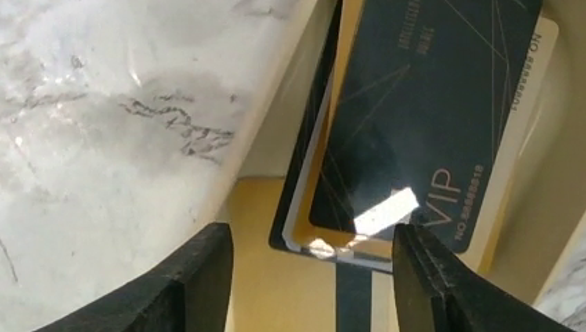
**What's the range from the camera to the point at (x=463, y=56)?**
15.2 centimetres

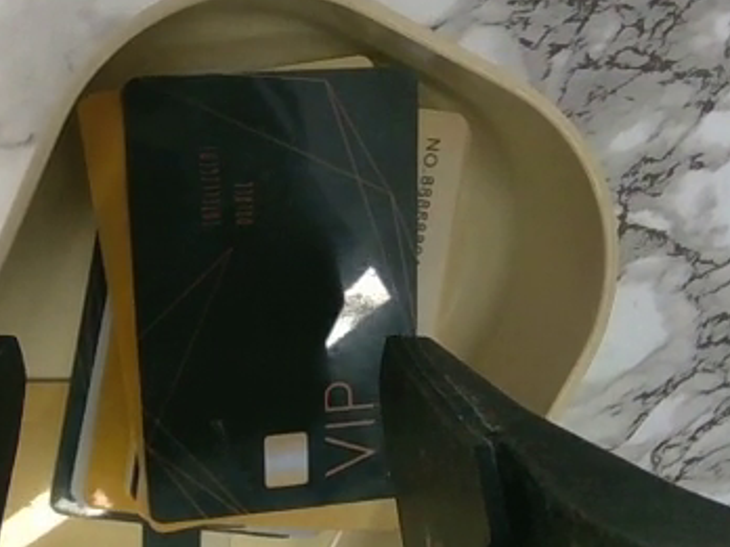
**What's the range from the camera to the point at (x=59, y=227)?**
17.3 centimetres

